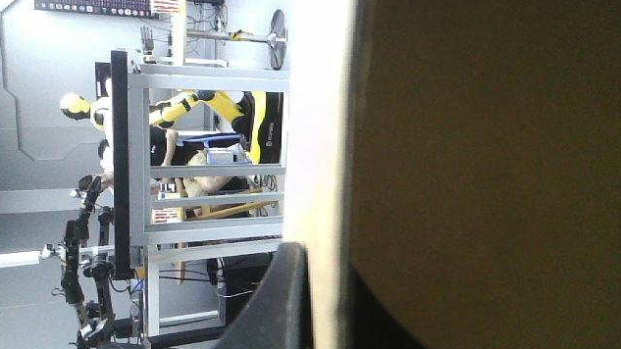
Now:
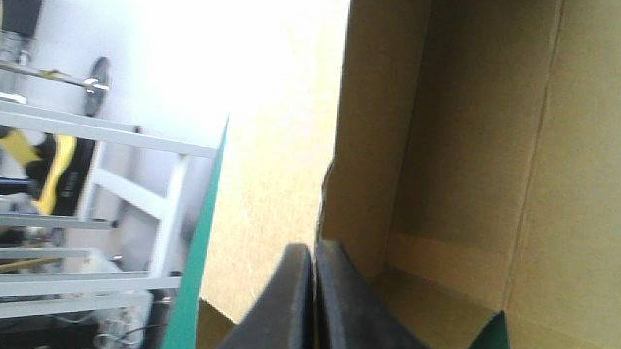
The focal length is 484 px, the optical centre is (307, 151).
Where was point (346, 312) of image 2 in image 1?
on the gripper
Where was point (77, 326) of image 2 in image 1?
hidden
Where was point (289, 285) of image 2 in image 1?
on the gripper
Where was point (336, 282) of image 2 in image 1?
on the gripper
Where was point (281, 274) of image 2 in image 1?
on the gripper
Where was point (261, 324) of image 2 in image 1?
on the gripper
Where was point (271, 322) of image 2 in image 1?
on the gripper
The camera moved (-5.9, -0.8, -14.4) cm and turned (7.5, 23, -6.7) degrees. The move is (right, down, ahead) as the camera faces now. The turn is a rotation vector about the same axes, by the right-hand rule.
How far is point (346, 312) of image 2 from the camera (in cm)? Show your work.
Match in image 1: it moves with the camera, so can't triangulate
Depth by eye: about 8.4 cm
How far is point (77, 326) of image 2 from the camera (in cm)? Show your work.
Match in image 1: hidden, so can't triangulate
Depth by eye: about 260.1 cm
